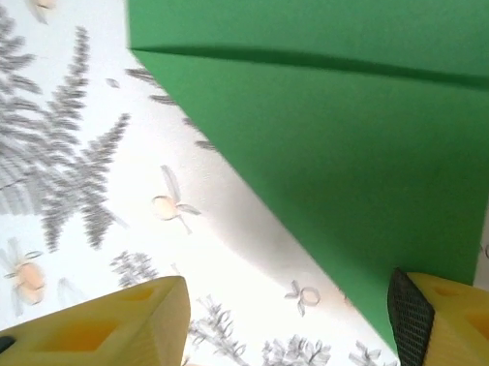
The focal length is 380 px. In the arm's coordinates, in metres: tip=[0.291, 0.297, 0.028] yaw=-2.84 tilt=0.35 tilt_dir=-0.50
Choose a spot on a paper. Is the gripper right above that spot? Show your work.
Paper: at (362, 157)
Spot straight below the gripper: (306, 260)
Gap right in the picture ≈ 0.016 m
Gap up in the picture ≈ 0.032 m
Picture right, in the arm's axes = (cos(yaw), sin(yaw)) = (cos(-2.84), sin(-2.84)) = (-0.955, -0.297)
Picture up, in the arm's axes = (-sin(yaw), cos(yaw)) = (0.297, -0.955)
Move = gap right × picture right + gap up × picture up = 0.016 × (-0.955, -0.297) + 0.032 × (0.297, -0.955) = (-0.006, -0.035) m
New position = tip + move = (0.291, 0.297) + (-0.006, -0.035) = (0.285, 0.262) m
Distance to move = √((-0.006)² + (-0.035)²) = 0.036 m
Lined up (within 0.02 m)? 0.036 ≥ 0.02, so no
